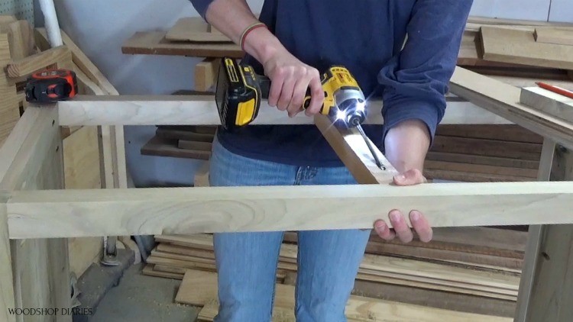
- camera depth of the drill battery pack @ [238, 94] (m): 1.35
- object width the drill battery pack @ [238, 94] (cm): 8
